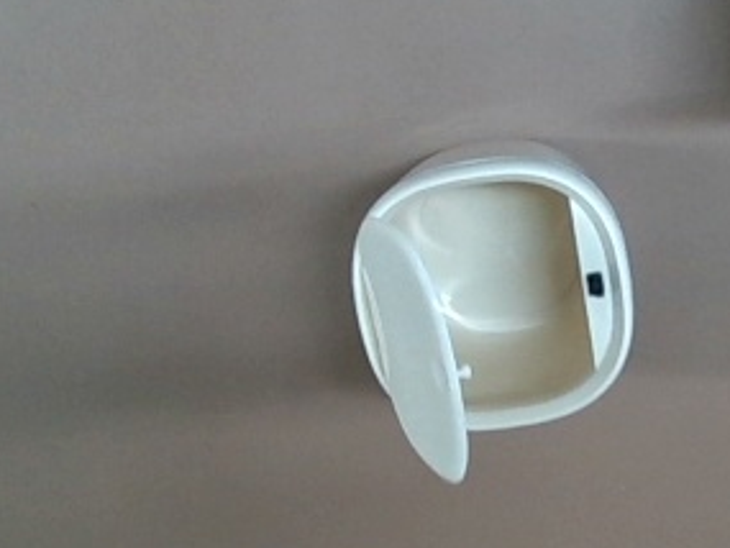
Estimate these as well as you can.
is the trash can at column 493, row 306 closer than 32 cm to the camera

Nope.

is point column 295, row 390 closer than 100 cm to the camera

Yep.

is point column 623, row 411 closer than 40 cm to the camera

Nope.

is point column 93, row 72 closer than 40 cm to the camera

Nope.

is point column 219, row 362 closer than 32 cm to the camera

Nope.

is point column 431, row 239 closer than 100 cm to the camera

Yep.

